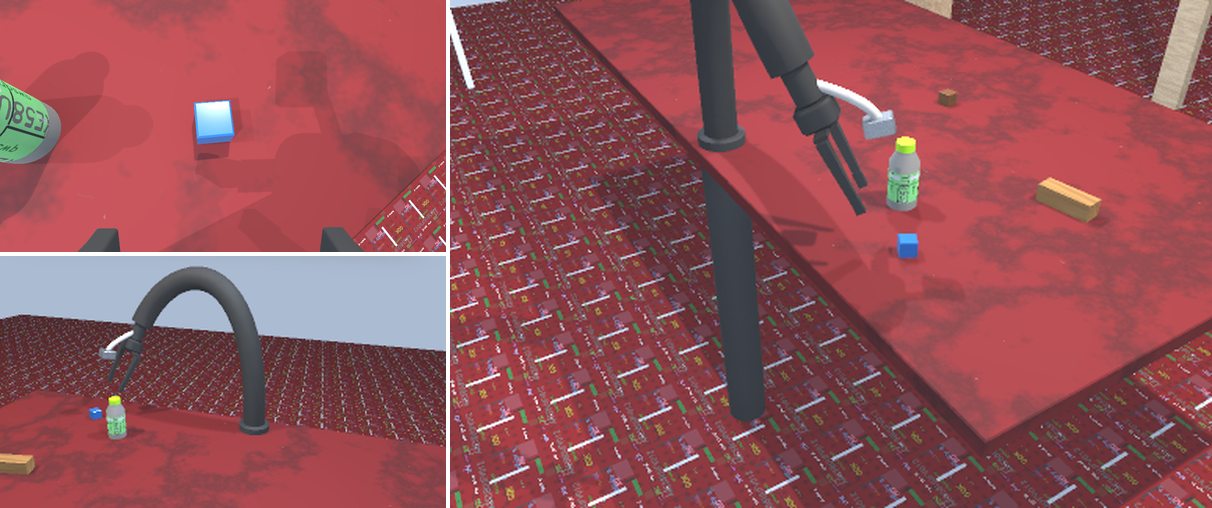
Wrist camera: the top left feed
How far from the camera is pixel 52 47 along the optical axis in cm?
19.4

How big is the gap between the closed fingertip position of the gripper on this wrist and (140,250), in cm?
10.4

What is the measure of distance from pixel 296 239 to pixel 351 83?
0.146m

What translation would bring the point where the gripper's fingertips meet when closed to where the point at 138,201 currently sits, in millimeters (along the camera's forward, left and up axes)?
(83, 62, -11)

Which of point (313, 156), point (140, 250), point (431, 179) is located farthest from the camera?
point (431, 179)

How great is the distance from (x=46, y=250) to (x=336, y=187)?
21.8 cm

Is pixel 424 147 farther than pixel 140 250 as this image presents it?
Yes

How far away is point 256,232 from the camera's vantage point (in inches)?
6.80

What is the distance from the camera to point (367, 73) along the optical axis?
0.218 metres

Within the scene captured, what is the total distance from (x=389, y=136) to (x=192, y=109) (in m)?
0.175

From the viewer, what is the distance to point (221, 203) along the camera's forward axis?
176mm

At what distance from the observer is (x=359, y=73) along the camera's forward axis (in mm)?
217

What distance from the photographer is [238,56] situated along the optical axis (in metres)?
0.209

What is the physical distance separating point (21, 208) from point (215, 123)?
14.9cm

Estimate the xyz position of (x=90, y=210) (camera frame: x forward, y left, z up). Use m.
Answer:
(0.166, 0.096, -0.061)

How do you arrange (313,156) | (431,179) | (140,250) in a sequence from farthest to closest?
1. (431,179)
2. (313,156)
3. (140,250)

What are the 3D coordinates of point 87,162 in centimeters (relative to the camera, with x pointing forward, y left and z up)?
(17.4, 10.2, -2.8)

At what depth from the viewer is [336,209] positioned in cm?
18.3

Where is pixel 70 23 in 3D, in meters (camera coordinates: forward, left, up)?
(0.201, 0.133, 0.090)

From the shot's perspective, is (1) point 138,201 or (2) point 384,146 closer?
(1) point 138,201

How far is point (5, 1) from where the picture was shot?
200mm

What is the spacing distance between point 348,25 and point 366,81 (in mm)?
61

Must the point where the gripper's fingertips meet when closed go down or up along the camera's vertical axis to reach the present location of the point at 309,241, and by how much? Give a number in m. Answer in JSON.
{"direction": "down", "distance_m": 0.044}

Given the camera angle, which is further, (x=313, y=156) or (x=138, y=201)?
(x=313, y=156)

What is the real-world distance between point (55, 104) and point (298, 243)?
21.8 cm

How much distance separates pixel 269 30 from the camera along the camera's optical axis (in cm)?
21.9

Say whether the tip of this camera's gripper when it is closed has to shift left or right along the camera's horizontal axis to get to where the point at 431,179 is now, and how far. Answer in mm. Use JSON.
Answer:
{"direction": "right", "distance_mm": 904}
